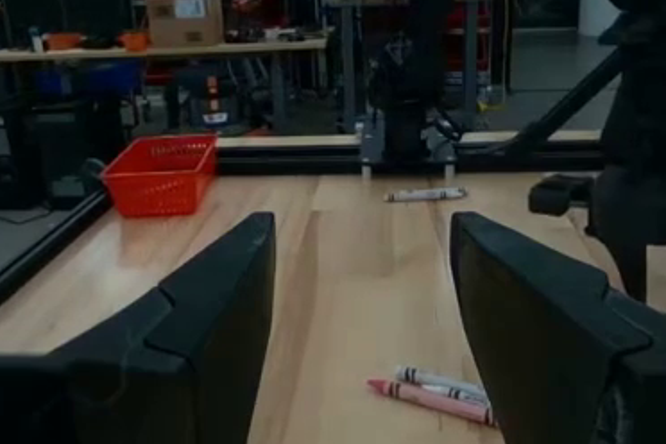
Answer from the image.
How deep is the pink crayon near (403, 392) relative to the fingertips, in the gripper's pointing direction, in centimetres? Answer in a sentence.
The gripper's remaining advance to be level with the pink crayon near (403, 392) is 19.6 centimetres.
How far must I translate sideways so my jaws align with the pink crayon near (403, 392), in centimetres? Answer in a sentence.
Compared with the fingertips, the pink crayon near (403, 392) sits off to the side by 4.0 centimetres right.
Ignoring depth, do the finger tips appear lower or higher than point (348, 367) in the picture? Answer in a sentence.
The finger tips are higher in the picture.
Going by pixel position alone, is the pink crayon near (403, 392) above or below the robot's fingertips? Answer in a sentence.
In the photo, the pink crayon near (403, 392) is below the robot's fingertips.
